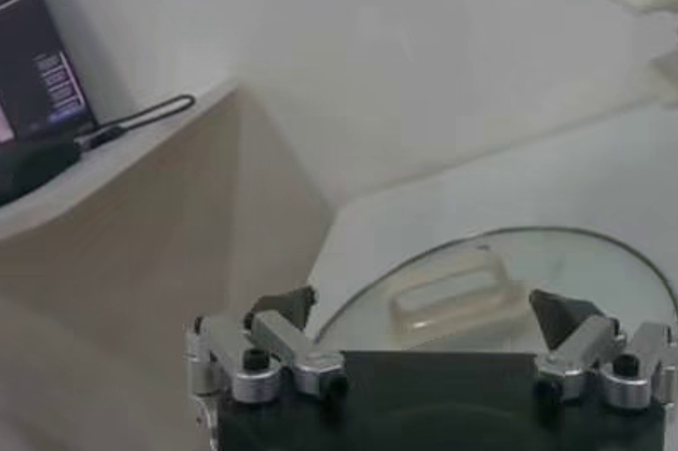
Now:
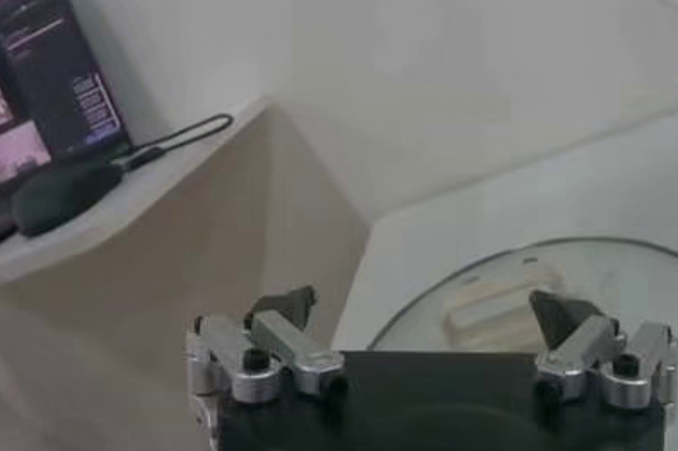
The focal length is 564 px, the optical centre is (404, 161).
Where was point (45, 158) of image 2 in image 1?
[7, 134]
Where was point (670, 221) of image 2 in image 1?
[620, 212]
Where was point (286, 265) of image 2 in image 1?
[252, 249]
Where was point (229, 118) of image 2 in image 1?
[192, 99]
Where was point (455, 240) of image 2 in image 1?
[415, 226]
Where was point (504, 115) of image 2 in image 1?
[470, 105]
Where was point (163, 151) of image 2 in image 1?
[123, 130]
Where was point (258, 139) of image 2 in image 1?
[226, 120]
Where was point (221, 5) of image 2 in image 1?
out of view
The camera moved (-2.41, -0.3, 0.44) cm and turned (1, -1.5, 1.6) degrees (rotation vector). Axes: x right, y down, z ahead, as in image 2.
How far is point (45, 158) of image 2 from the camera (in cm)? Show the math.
In image 1: (7, 134)
Lens distortion: small
With the camera's turn undone = (7, 134) rotated by (-1, 1.5, -1.6) degrees = (28, 155)
Disparity in x = 28 - 45 = -17 px
Pixels from centre = 28 - 404 = -376 px
Depth = (focal length * move right - pixels from centre * move ahead) / disparity = (564 * (-2.41) - (-376) * 0.44) / (-17) = (-1359.24 - (-165.44)) / (-17) = -1193.8 / (-17) = 70.2 cm
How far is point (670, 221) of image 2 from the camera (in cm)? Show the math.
In image 1: (620, 212)
Lens distortion: small
With the camera's turn undone = (620, 212) rotated by (-1, 1.5, -1.6) degrees = (639, 216)
Disparity in x = 639 - 670 = -31 px
Pixels from centre = 639 - 404 = 235 px
Depth = (focal length * move right - pixels from centre * move ahead) / disparity = (564 * (-2.41) - 235 * 0.44) / (-31) = (-1359.24 - 103.4) / (-31) = -1462.64 / (-31) = 47.2 cm
